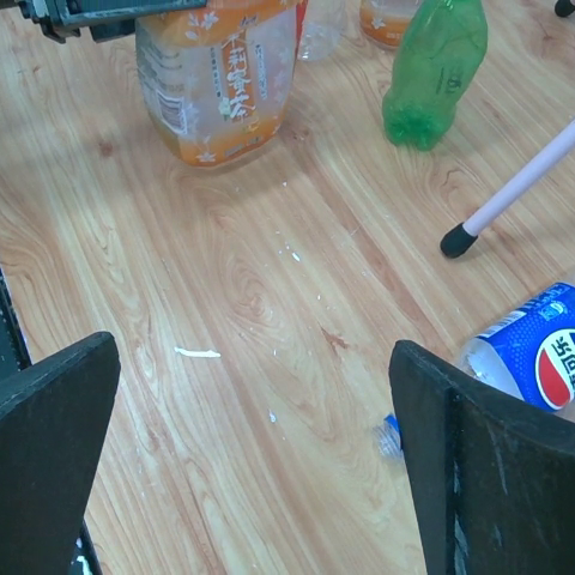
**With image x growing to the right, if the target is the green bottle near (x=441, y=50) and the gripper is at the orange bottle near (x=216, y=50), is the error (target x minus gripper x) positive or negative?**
positive

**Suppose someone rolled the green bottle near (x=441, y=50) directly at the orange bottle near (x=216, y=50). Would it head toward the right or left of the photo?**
left

